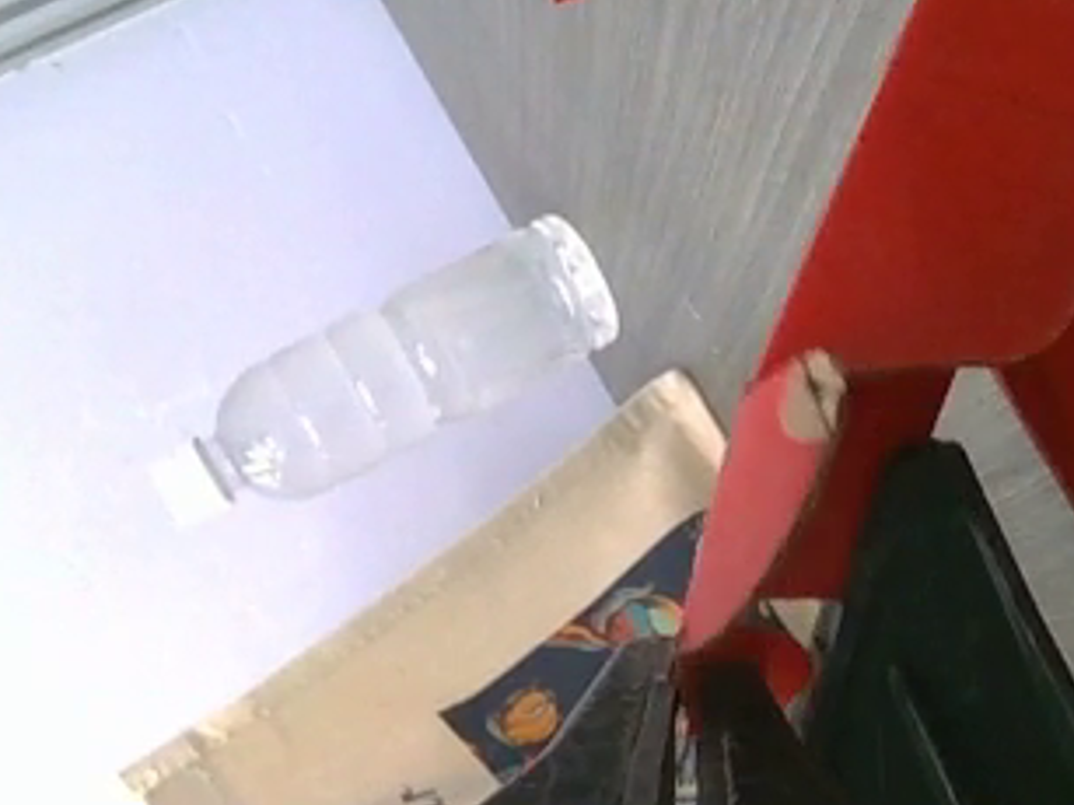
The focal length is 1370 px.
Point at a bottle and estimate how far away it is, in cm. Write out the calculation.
Pixel: (467, 337)
Edge pixels: (349, 319), (412, 444)
Span in pixels = √((412 − 349)² + (444 − 319)²) = 140 px
True span ≈ 5.9 cm
Distance = focal length × true span / span in pixels = 1370 × 5.9 / 140 = 57.7 cm
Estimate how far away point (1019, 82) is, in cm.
12.5
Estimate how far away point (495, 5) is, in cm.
52.6
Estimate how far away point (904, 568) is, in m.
0.218
